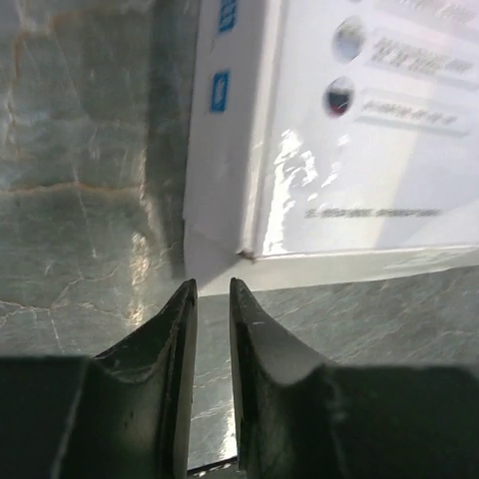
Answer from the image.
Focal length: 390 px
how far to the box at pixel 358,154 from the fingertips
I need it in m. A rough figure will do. About 0.08 m from the box at pixel 358,154.
